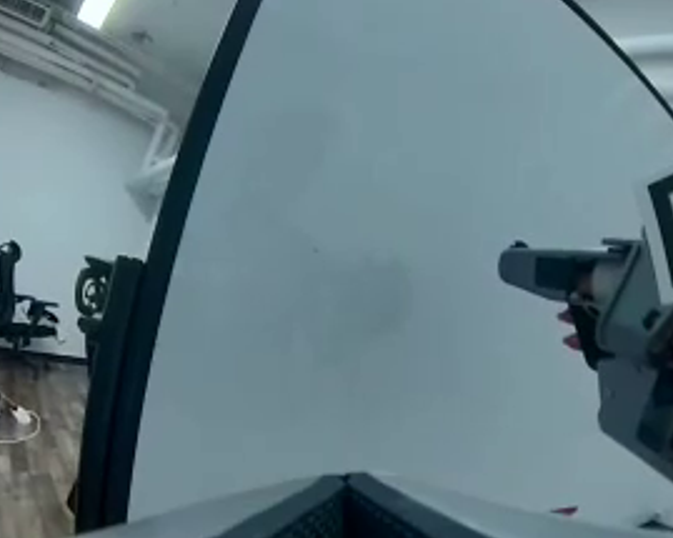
[request] What's the camera's distance to the whiteboard seen at (374, 258)?
[reply] 13.1 inches
[request] How much distance separates the camera from the surface at (404, 73)?
[reply] 13.9 inches
